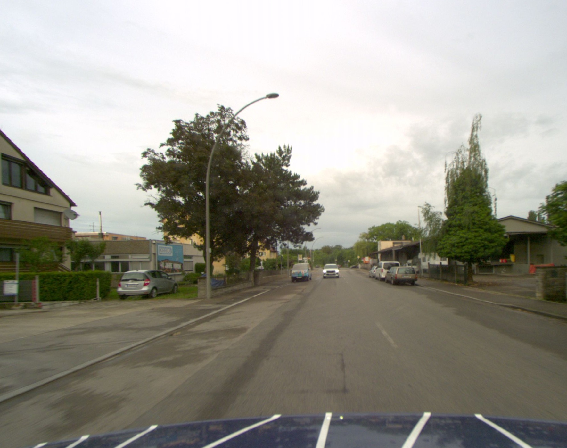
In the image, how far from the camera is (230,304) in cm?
1322

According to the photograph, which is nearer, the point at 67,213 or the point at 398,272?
the point at 398,272

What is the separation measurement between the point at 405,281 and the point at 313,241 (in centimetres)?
1109

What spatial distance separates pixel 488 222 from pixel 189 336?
1790 centimetres

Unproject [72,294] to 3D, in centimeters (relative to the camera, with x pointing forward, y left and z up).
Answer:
(1658, 1062, -377)

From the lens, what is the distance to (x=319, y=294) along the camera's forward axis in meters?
15.7

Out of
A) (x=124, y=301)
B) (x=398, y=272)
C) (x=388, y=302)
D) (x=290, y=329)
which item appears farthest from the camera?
(x=398, y=272)

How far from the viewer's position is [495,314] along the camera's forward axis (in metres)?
8.24

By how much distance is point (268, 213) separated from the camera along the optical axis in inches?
723

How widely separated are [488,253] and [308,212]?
1491cm

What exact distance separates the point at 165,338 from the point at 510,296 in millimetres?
14587

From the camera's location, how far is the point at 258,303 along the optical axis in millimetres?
13467

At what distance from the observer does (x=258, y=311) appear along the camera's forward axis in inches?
435

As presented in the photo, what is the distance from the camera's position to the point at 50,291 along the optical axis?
16.8m

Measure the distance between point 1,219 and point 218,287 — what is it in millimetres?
14401

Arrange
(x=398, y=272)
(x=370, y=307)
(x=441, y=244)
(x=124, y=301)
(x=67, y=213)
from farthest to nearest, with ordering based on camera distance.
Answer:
(x=67, y=213), (x=398, y=272), (x=441, y=244), (x=124, y=301), (x=370, y=307)

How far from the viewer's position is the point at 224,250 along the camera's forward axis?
26.3m

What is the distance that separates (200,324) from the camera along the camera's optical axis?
30.3ft

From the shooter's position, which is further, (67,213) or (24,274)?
(67,213)

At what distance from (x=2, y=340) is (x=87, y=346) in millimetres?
2652

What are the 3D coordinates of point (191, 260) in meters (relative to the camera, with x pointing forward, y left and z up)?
(37.06, 10.76, -4.60)

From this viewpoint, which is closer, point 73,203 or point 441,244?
point 441,244

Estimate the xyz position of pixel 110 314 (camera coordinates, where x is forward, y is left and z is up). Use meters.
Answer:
(11.82, 6.41, -3.48)
